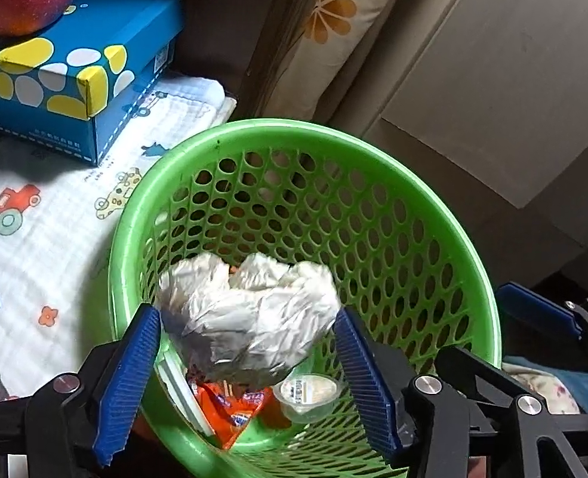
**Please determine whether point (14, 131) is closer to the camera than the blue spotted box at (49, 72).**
no

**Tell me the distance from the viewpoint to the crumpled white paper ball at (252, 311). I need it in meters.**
It's roughly 0.116 m from the lens.

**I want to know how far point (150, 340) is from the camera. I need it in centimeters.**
I'd say 10.5 cm.

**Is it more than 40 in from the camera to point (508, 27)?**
no

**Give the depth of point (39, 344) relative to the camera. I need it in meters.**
It's 0.165 m away.

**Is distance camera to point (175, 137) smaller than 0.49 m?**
yes

